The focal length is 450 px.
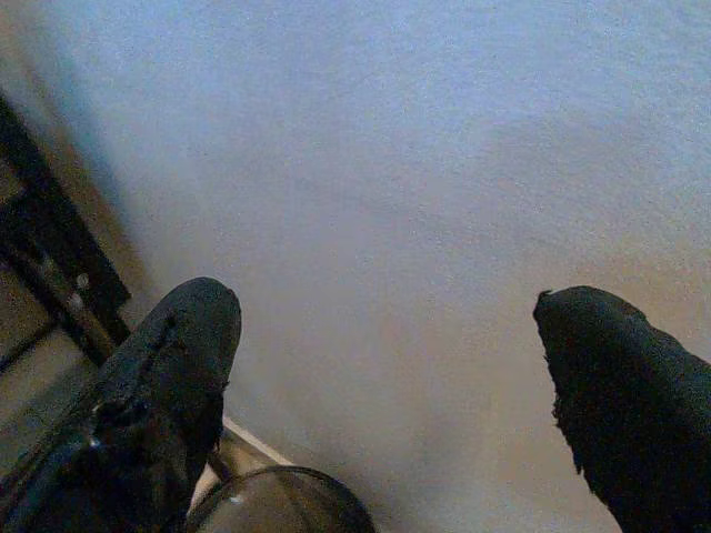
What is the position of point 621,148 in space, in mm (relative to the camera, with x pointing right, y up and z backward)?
(95, 40, -160)

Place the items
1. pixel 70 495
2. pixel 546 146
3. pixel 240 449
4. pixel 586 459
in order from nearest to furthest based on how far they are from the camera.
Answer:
pixel 70 495, pixel 586 459, pixel 546 146, pixel 240 449

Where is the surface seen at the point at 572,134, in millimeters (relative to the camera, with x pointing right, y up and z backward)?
(81, 47, -167)

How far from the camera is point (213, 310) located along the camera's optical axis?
0.088 m

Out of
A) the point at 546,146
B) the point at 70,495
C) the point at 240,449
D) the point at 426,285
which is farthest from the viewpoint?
the point at 240,449

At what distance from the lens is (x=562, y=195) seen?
7.24 inches

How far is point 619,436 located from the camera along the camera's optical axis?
0.241 feet

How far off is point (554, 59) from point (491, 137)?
1.51 inches

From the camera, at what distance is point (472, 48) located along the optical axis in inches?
6.54

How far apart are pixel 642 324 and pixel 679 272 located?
4.93 inches

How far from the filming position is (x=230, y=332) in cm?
9.2

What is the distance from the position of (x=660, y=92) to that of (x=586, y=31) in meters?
0.031

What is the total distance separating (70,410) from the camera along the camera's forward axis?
0.063 metres

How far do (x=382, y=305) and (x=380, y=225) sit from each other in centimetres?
7.3

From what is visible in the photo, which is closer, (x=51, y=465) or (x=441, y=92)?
(x=51, y=465)

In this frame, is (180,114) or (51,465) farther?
(180,114)

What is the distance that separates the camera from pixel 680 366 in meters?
0.068

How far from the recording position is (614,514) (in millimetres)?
76

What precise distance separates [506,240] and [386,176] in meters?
0.068

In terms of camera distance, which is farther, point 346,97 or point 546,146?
point 346,97

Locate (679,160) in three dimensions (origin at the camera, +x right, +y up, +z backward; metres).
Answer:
(0.110, 0.034, -0.153)

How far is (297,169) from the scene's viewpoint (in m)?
0.270

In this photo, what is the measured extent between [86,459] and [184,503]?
1.8cm
